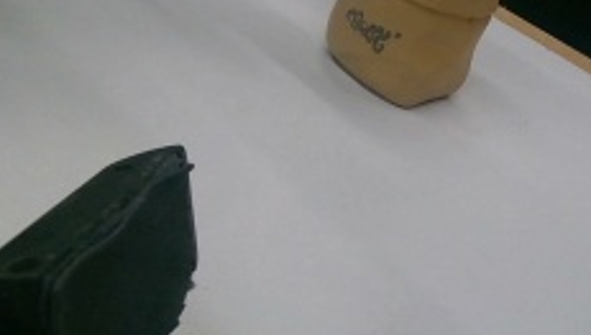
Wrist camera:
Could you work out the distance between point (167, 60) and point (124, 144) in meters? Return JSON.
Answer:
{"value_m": 0.071}
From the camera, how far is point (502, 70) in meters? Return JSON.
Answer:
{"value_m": 0.369}
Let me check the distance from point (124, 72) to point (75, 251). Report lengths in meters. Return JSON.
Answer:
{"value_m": 0.217}
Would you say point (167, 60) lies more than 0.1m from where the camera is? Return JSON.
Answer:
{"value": true}
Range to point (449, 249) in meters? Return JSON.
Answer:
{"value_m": 0.219}
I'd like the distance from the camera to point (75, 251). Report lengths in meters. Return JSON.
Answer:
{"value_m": 0.064}
